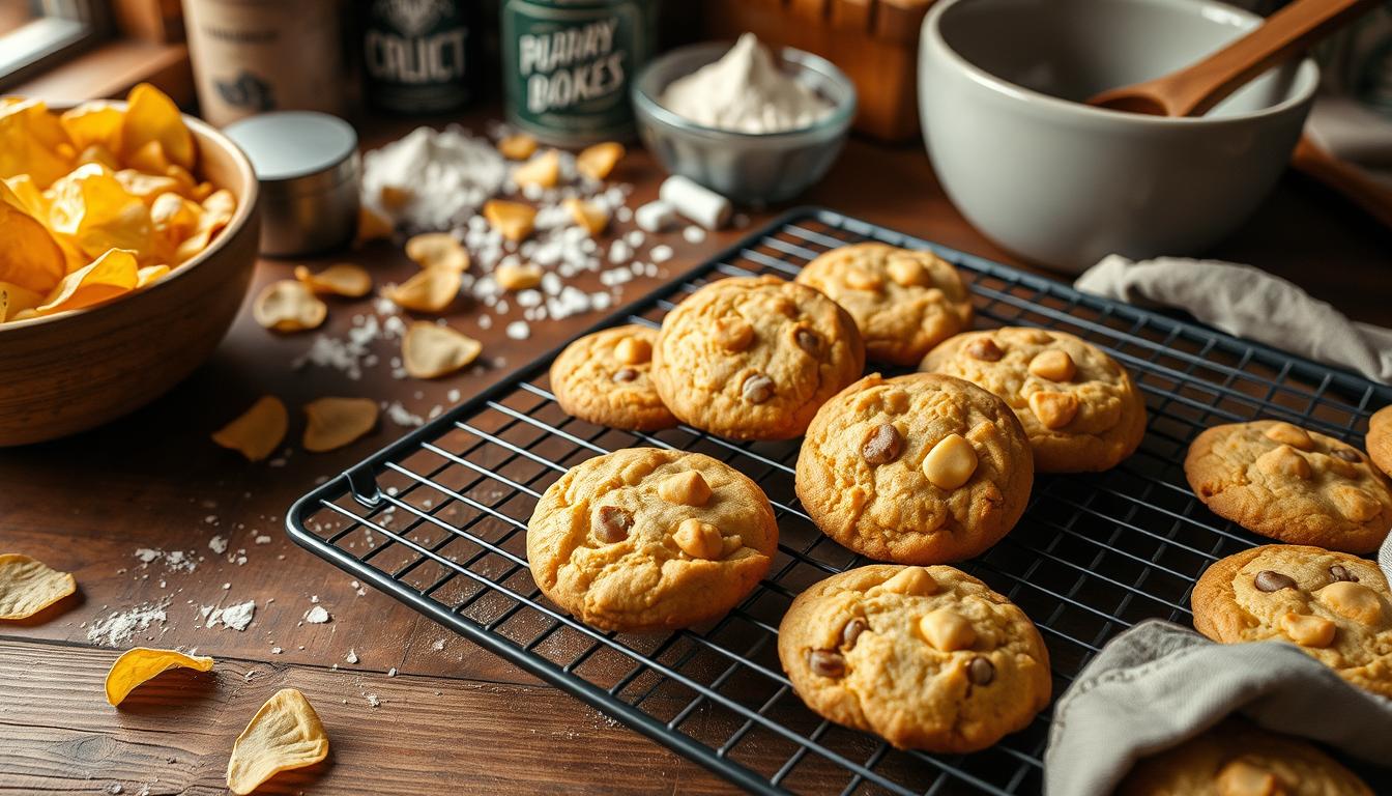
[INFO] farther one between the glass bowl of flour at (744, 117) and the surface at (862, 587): the glass bowl of flour at (744, 117)
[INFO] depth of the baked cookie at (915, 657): 52 cm
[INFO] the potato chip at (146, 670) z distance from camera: 55 cm
